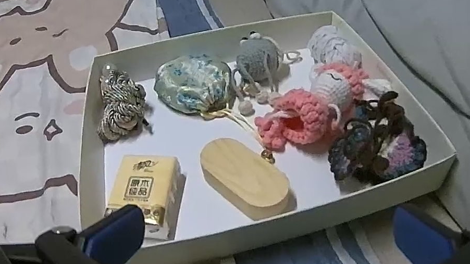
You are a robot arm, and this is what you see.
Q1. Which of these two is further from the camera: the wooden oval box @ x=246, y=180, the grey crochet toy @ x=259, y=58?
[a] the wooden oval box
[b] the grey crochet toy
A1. b

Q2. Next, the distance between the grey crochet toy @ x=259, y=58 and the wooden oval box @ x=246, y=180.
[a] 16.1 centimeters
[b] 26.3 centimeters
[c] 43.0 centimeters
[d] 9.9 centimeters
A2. a

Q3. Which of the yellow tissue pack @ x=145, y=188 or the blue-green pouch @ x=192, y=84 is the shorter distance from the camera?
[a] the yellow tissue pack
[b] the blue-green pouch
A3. a

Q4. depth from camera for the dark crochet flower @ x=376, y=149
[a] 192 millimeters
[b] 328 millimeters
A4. b

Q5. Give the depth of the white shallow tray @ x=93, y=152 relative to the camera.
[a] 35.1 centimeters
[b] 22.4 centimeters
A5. a

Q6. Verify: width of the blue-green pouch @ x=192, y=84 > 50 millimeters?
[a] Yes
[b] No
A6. a

